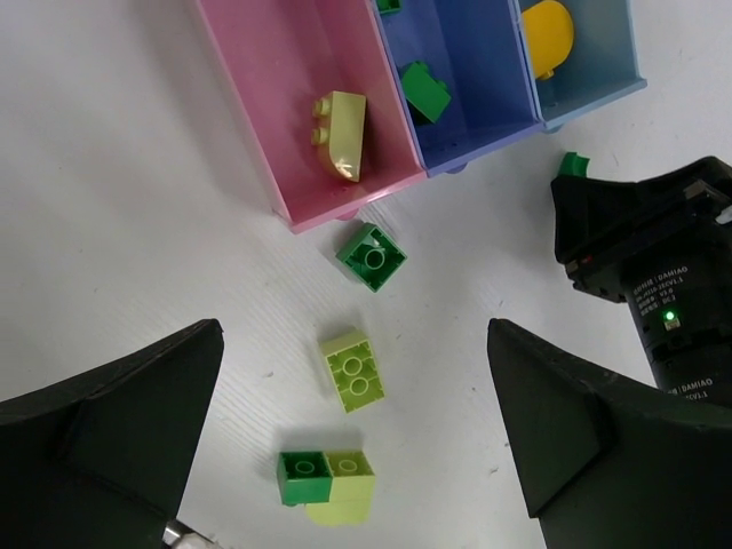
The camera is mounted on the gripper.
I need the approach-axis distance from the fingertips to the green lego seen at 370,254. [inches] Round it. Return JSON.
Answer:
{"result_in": 5}
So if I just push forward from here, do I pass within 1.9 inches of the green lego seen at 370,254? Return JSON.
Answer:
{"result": false}
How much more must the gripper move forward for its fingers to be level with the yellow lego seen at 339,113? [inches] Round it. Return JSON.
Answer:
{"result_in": 6}
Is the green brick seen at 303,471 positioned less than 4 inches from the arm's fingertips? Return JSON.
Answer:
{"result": false}
